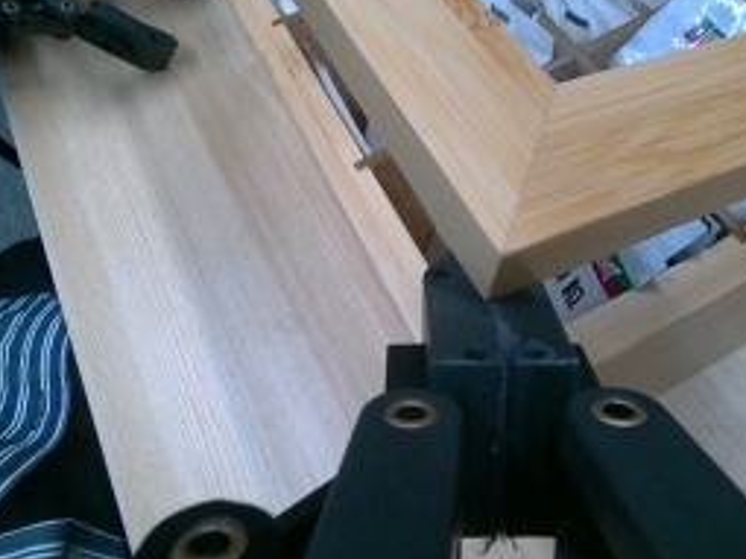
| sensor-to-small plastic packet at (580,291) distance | 158 mm. |
